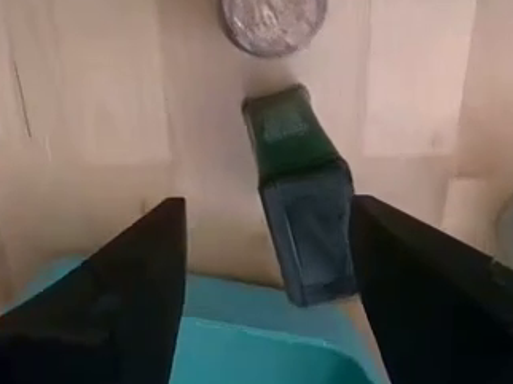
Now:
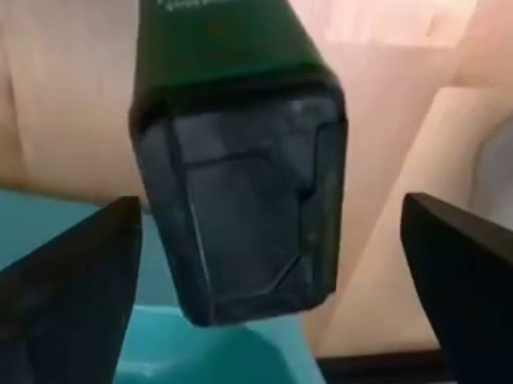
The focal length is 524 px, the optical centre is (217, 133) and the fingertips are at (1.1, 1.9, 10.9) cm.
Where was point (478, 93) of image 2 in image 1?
[482, 182]
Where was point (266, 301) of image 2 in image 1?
[328, 287]
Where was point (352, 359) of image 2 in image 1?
out of view
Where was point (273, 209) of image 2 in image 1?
[326, 229]
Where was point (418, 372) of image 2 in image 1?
out of view
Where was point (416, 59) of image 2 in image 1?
[428, 163]
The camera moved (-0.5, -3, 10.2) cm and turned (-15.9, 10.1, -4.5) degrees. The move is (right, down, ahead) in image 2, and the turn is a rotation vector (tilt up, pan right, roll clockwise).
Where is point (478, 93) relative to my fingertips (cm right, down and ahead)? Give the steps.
In image 1: (482, 182)
Lens distortion: small
Corrected for the turn = (482, 182) rotated by (15.9, -10.1, 4.5) degrees = (377, 53)
Disparity in x = 377 - 478 = -101 px
Pixels from centre = 377 - 217 = 160 px
Depth = (focal length * move right - pixels from centre * move ahead) / disparity = (524 * (-0.5) - 160 * 10.2) / (-101) = (-262 - 1632) / (-101) = -1894 / (-101) = 18.8 cm
Right of the camera = (x - centre x) * depth / focal length = (478 - 217) * 18.8 / 524 = 9.4 cm
Down from the camera = (y - centre y) * depth / focal length = (93 - 133) * 18.8 / 524 = -1.4 cm
From the fingertips = (right, down, depth) - fingertips = (9.4, -1.4, 18.8) - (1.1, 1.9, 10.9) = (8.3, -3.3, 7.9) cm
If I closed now, would that point be between the fingertips? no
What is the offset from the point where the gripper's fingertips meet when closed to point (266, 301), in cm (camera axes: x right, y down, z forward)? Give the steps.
In image 1: (328, 287)
Lens distortion: small
Corrected for the turn = (328, 287) rotated by (15.9, -10.1, 4.5) degrees = (225, 140)
Disparity in y = 140 - 301 = -161 px
Pixels from centre = 140 - 133 = 7 px
Depth = (focal length * move down - pixels from centre * move ahead) / disparity = (524 * (-3) - 7 * 10.2) / (-161) = (-1572 - 71.4) / (-161) = -1643.4 / (-161) = 10.2 cm
Right of the camera = (x - centre x) * depth / focal length = (266 - 217) * 10.2 / 524 = 1.0 cm
Down from the camera = (y - centre y) * depth / focal length = (301 - 133) * 10.2 / 524 = 3.3 cm
From the fingertips = (right, down, depth) - fingertips = (1.0, 3.3, 10.2) - (1.1, 1.9, 10.9) = (-0.1, 1.4, -0.7) cm
If I closed now, would that point be between the fingertips? maybe
